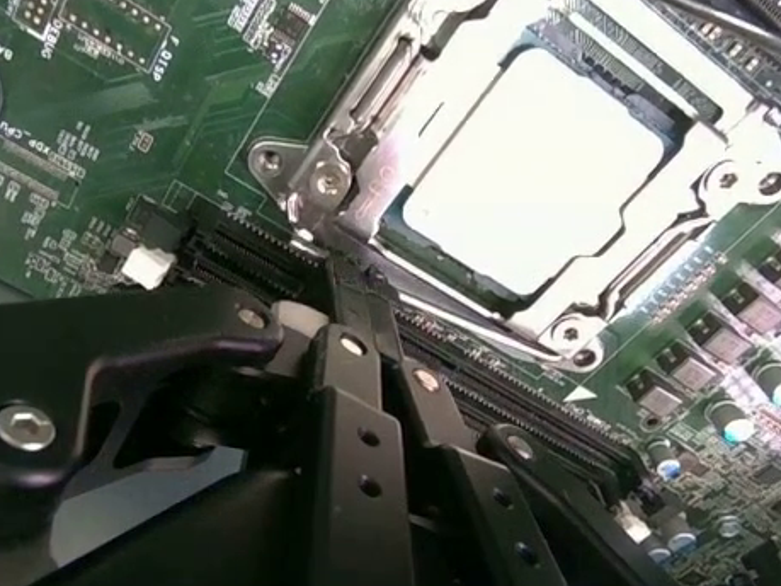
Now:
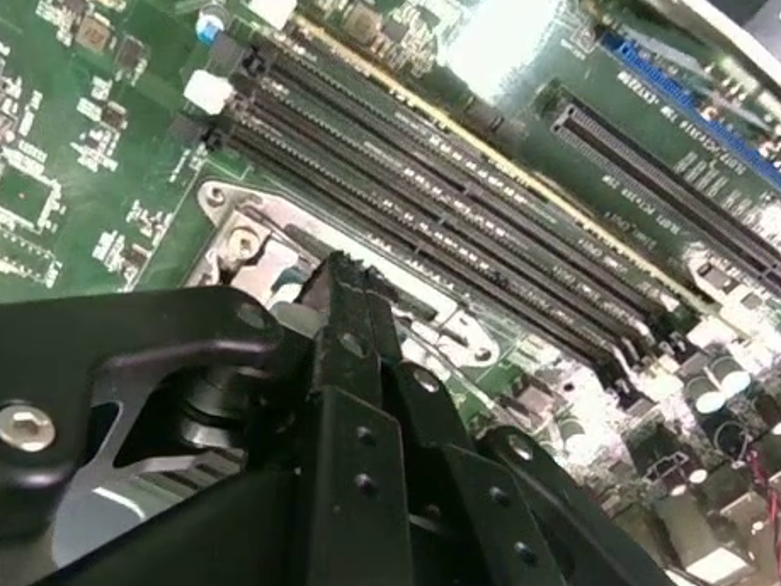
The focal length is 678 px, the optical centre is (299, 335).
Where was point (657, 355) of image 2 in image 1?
out of view
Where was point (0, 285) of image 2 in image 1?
[85, 79]
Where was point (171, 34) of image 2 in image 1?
out of view
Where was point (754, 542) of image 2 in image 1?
out of view
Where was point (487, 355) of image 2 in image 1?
[776, 184]
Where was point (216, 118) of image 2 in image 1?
out of view
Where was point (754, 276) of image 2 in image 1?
out of view
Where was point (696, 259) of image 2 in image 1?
out of view
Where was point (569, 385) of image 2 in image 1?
out of view
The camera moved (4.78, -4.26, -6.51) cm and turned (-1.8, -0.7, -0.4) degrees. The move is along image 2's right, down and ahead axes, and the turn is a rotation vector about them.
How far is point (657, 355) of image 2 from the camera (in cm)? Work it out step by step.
Match in image 1: out of view, so can't triangulate
Depth by eye ≈ 19.2 cm
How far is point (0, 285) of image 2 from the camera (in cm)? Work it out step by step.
Match in image 1: (85, 79)
Lens distortion: small
With the camera's turn undone = (85, 79) rotated by (1.8, 0.7, 0.4) degrees = (93, 54)
Shift in y = 54 - 285 = -231 px
Pixels from centre = 54 - 335 = -281 px
Depth = (focal length × move down - pixels from centre × move ahead) / shift = (678 × (-4.26) - (-281) × (-6.51)) / (-231) = (-2888.28 - 1829.31) / (-231) = -4717.59 / (-231) = 20.4 cm
